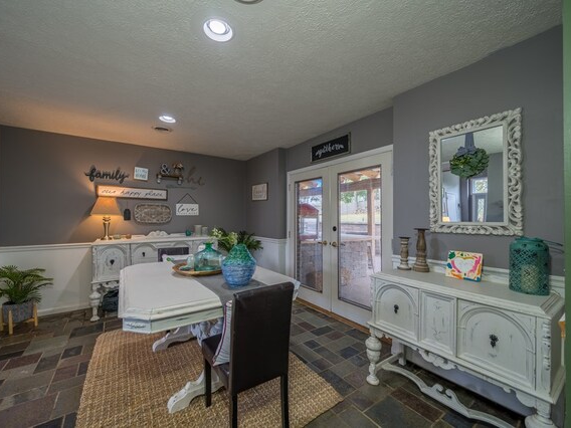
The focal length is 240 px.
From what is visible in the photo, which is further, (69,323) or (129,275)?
(69,323)

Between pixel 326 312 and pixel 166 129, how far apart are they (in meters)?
3.39

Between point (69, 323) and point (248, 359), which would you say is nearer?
point (248, 359)

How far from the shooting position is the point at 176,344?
2502 mm

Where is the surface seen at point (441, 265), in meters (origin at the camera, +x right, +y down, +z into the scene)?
(1.32, 0.44, 2.04)

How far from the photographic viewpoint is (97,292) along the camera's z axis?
122 inches

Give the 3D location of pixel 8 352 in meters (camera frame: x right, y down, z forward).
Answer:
(-2.78, 1.39, 2.31)

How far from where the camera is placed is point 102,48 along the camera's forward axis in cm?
164

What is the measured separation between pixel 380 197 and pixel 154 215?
3585 mm

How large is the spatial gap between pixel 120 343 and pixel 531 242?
144 inches

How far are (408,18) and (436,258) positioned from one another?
1783 millimetres

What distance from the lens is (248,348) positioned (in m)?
1.32

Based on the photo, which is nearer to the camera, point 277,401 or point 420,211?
point 277,401

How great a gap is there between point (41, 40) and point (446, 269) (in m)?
3.38

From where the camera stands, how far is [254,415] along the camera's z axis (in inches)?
64.0

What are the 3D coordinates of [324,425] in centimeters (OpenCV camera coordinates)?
(25, 139, 157)

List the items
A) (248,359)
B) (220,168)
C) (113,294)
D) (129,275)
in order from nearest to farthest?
(248,359) < (129,275) < (113,294) < (220,168)

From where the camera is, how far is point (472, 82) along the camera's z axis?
1907mm

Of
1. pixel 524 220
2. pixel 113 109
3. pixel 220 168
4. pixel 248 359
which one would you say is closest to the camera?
pixel 248 359

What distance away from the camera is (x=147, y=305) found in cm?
134

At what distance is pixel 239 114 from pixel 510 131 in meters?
2.45

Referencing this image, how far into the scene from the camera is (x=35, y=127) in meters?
3.09

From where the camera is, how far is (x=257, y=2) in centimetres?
130
